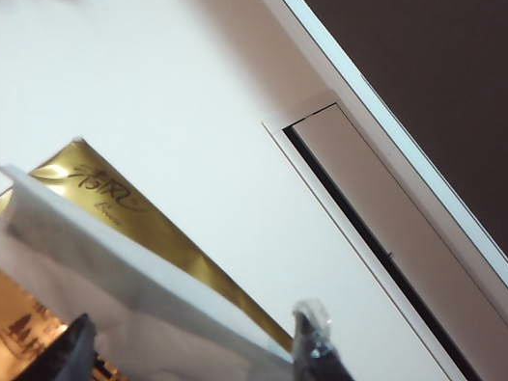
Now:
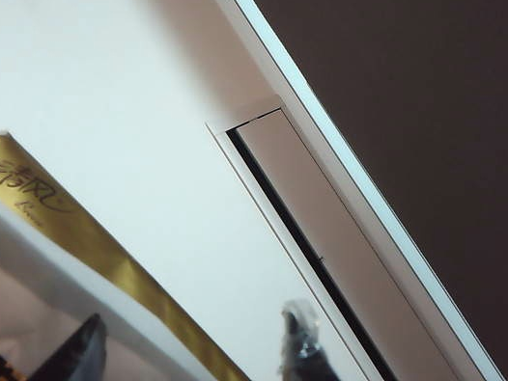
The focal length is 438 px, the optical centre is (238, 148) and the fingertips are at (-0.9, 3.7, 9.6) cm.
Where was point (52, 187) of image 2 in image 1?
[127, 188]
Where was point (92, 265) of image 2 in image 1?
[170, 259]
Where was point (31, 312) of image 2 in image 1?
[118, 306]
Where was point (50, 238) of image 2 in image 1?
[129, 236]
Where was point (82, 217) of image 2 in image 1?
[156, 216]
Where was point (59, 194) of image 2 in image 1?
[133, 194]
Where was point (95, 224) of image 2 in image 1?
[168, 222]
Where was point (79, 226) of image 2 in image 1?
[154, 224]
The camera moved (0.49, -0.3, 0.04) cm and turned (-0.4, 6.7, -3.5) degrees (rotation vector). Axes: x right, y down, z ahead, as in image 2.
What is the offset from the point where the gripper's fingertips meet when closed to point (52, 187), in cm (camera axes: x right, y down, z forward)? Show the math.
In image 1: (127, 188)
Lens distortion: small
Without the rotation = (127, 188) rotated by (0.4, -6.7, 3.5) degrees = (68, 178)
Parallax in x = 68 - 52 = 16 px
Pixels from centre = 68 - 238 = -170 px
Depth = (focal length × move right - pixels from centre × move ahead) / parallax = (438 × 0.49 - (-170) × 0.04) / 16 = (214.62 - (-6.8)) / 16 = 221.42 / 16 = 13.8 cm
Right of the camera = (x - centre x) × depth / focal length = (52 - 238) × 13.8 / 438 = -5.9 cm
Down from the camera = (y - centre y) × depth / focal length = (187 - 148) × 13.8 / 438 = 1.2 cm
From the fingertips = (right, down, depth) - fingertips = (-5.9, 1.2, 13.8) - (-0.9, 3.7, 9.6) = (-5.0, -2.5, 4.2) cm
Between the fingers? no
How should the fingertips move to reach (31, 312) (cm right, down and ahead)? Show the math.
In image 1: (118, 306)
Lens distortion: small
Without the rotation = (118, 306) rotated by (0.4, -6.7, 3.5) degrees = (51, 300)
Parallax in x = 51 - 31 = 20 px
Pixels from centre = 51 - 238 = -187 px
Depth = (focal length × move right - pixels from centre × move ahead) / parallax = (438 × 0.49 - (-187) × 0.04) / 20 = (214.62 - (-7.48)) / 20 = 222.1 / 20 = 11.1 cm
Right of the camera = (x - centre x) × depth / focal length = (31 - 238) × 11.1 / 438 = -5.2 cm
Down from the camera = (y - centre y) × depth / focal length = (312 - 148) × 11.1 / 438 = 4.2 cm
From the fingertips = (right, down, depth) - fingertips = (-5.2, 4.2, 11.1) - (-0.9, 3.7, 9.6) = (-4.3, 0.5, 1.5) cm
Between the fingers? maybe
